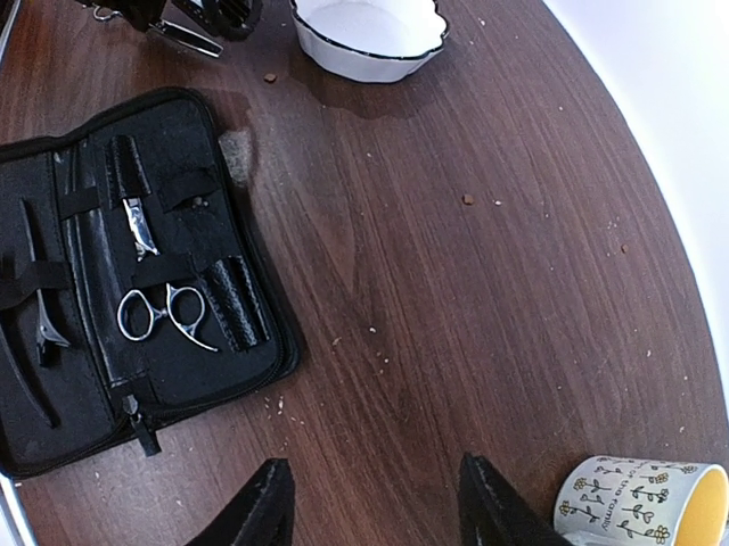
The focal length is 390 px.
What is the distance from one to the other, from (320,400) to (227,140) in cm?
19.2

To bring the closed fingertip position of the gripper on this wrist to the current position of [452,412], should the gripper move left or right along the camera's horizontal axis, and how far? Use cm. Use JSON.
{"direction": "right", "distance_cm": 5.5}

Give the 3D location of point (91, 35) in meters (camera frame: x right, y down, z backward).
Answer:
(-0.260, -0.219, -0.248)

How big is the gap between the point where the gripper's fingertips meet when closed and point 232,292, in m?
0.152

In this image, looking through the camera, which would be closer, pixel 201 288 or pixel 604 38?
pixel 201 288

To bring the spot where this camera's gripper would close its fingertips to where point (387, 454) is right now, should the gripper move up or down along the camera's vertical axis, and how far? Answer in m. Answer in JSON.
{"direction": "down", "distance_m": 0.063}

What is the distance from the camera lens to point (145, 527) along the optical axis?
174 millimetres

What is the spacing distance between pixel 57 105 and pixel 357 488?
0.370 m

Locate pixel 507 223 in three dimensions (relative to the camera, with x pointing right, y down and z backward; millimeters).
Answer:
(113, -39, -303)

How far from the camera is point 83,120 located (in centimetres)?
22.9

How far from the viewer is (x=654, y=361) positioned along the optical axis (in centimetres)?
31.5

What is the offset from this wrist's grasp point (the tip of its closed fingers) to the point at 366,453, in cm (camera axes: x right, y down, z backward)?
(-0.4, 6.1, -13.4)

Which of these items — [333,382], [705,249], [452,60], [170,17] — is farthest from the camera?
[705,249]

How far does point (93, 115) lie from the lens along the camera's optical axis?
0.233 metres

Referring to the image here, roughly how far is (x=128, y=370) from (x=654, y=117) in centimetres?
61.3

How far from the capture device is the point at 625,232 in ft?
1.144

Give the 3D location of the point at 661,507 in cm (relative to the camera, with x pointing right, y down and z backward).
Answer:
(17.7, 14.4, -15.7)

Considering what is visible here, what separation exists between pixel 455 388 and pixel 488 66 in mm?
322

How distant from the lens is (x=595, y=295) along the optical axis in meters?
0.311

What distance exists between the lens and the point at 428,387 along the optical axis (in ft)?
0.814

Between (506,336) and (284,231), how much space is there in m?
0.177

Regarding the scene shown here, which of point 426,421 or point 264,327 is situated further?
point 426,421

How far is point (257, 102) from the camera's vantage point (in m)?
0.272

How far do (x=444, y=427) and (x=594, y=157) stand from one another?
0.327 metres

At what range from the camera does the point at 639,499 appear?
17.5 centimetres

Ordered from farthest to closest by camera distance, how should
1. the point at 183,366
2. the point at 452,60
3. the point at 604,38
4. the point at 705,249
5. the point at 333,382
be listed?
the point at 604,38
the point at 705,249
the point at 452,60
the point at 333,382
the point at 183,366
